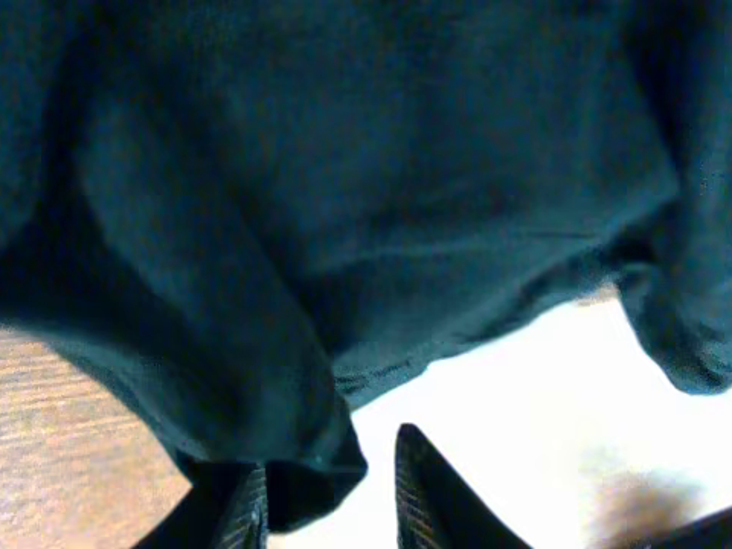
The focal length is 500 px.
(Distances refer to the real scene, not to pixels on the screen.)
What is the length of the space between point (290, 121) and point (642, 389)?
185 millimetres

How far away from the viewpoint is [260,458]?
81 millimetres

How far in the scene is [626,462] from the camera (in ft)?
0.770

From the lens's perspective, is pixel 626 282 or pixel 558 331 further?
pixel 558 331

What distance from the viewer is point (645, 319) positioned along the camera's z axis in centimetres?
13.5

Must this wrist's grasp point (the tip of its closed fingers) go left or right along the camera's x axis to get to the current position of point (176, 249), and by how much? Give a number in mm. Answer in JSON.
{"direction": "left", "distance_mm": 19}

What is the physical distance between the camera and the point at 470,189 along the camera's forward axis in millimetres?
94

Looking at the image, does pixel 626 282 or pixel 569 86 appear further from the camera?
pixel 626 282

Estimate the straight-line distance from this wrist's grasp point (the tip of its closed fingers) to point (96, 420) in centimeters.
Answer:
5.3

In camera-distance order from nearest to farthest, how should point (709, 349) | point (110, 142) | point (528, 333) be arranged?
point (110, 142) → point (709, 349) → point (528, 333)

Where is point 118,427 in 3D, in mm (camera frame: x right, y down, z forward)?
(-56, 35, 108)

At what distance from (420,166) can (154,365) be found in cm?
5.6

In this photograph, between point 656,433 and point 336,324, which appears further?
point 656,433

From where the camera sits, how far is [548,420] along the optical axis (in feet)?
0.603

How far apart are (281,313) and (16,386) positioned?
60 mm

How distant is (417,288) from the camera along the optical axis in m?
0.103

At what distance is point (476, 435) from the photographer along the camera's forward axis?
0.170 meters

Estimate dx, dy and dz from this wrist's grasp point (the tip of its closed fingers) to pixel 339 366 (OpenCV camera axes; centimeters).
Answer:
(0.1, -1.4, 1.4)

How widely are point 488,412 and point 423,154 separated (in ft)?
0.344

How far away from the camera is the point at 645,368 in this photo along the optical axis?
191mm

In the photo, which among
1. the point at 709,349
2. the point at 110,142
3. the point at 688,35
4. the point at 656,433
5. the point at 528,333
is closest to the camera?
the point at 110,142

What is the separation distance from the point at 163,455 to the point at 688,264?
0.130 meters

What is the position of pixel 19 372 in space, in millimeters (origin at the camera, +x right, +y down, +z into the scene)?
(-67, 19, 91)

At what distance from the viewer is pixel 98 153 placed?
0.193 ft

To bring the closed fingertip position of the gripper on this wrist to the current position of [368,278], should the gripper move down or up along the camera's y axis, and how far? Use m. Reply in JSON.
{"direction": "up", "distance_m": 0.033}

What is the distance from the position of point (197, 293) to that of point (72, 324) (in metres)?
0.016

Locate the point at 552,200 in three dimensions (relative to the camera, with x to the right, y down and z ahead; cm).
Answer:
(3.6, -1.4, 9.8)
